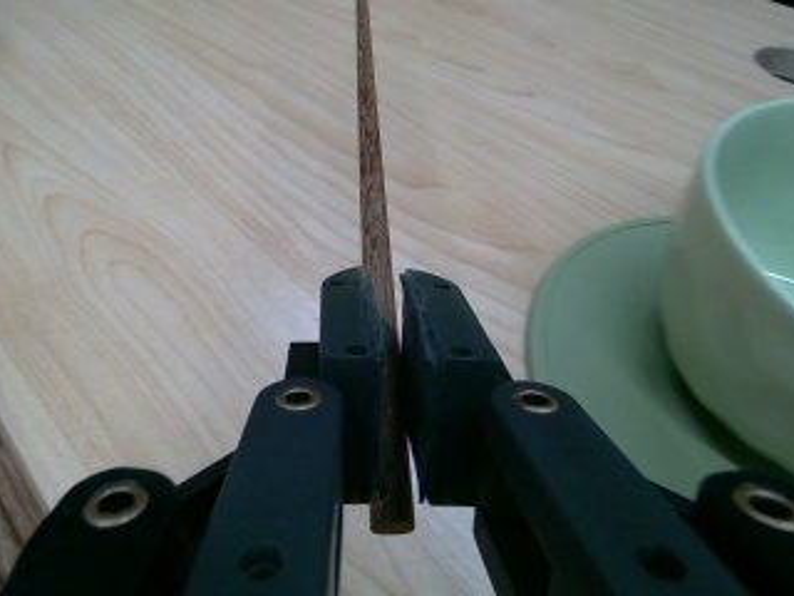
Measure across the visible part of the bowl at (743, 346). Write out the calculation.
Real span ~ 9.9 cm
Edges: (764, 105), (764, 453)
Span in the image = 453 - 105 = 348 px
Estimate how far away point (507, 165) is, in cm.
24.8
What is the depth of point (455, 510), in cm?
15.0
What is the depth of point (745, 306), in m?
0.119
